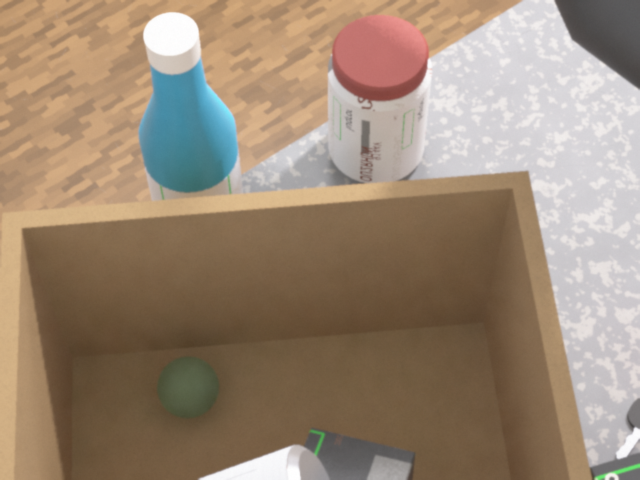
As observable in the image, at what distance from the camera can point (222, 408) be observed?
2.824ft

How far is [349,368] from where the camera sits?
87.5 cm

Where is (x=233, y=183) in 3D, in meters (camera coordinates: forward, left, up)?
(0.834, 0.055, 0.036)

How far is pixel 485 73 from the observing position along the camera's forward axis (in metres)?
1.00

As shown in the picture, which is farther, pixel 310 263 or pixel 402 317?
pixel 402 317

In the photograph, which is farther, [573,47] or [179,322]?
[573,47]

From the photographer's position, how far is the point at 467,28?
213.1 cm

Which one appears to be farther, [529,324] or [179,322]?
[179,322]

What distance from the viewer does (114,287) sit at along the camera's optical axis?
2.640ft

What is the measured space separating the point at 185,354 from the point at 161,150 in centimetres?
16.0

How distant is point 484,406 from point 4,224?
331 millimetres

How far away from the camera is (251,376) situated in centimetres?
87.2

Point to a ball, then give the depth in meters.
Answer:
[188,387], 0.828 meters

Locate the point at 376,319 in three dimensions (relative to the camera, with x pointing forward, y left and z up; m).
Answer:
(0.873, -0.037, -0.053)

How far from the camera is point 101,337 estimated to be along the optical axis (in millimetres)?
860

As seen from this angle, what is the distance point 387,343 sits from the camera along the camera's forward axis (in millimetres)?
884

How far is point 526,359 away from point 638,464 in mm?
96

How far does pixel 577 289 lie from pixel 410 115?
167mm
